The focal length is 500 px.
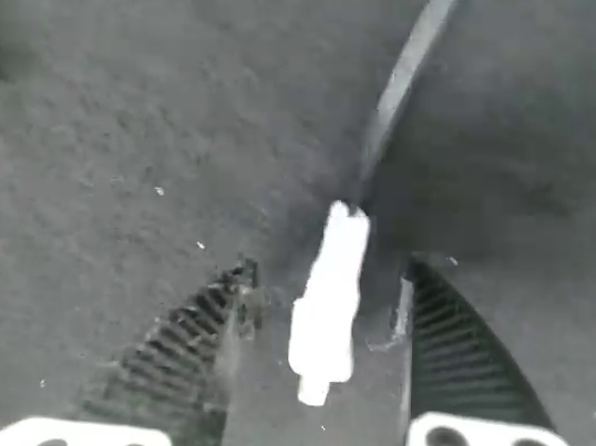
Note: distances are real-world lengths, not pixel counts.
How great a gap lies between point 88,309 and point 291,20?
10.8cm

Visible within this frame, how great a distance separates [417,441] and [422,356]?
0.02 m

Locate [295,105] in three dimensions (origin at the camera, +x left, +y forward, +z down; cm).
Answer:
(0.1, 10.4, -2.4)

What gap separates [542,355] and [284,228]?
0.296 ft

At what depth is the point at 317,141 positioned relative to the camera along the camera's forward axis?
0.358ft

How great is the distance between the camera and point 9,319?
0.16 meters

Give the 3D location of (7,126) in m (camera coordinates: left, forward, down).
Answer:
(0.065, 0.113, -0.022)

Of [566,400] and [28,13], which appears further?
[566,400]

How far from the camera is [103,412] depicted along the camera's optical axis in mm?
83

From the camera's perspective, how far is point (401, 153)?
0.11 metres

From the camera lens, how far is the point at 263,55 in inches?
3.83

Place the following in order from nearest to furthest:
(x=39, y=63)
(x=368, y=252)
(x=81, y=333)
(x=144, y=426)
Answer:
(x=144, y=426), (x=39, y=63), (x=368, y=252), (x=81, y=333)

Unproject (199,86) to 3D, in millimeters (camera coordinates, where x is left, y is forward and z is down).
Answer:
(20, 103, -28)

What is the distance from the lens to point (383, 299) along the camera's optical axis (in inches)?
5.60

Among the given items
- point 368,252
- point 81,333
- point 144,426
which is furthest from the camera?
point 81,333

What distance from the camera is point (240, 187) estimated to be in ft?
0.39

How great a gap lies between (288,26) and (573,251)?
0.09 metres

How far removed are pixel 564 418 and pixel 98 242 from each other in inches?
6.37

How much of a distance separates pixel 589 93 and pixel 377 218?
52mm

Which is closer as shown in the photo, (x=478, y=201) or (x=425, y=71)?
(x=425, y=71)

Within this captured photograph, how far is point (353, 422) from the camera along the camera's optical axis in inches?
7.28

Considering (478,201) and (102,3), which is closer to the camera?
(102,3)

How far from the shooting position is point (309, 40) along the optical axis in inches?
3.72
